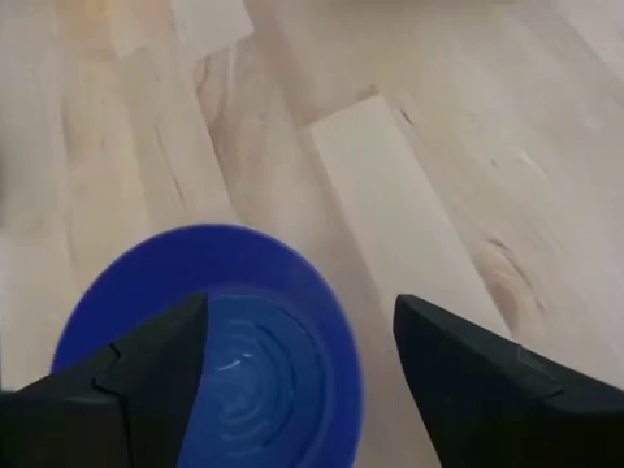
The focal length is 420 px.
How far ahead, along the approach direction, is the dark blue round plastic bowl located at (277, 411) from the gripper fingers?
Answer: 4.5 centimeters or so.
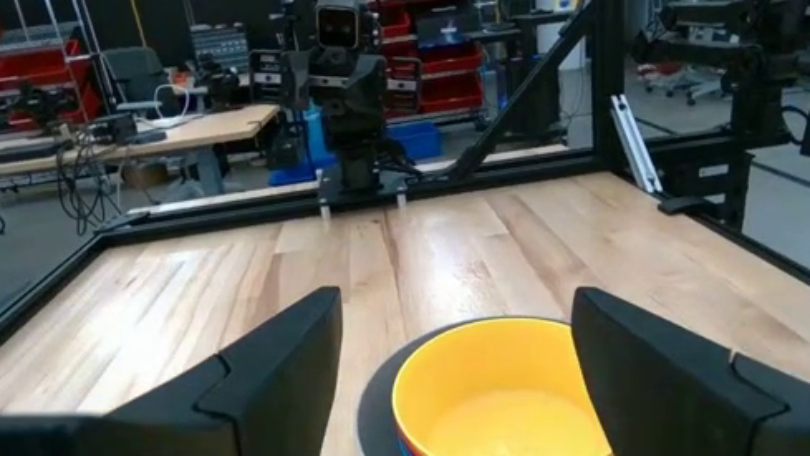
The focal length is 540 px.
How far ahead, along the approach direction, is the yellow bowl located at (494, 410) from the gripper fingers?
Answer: 14.8 centimeters or so.
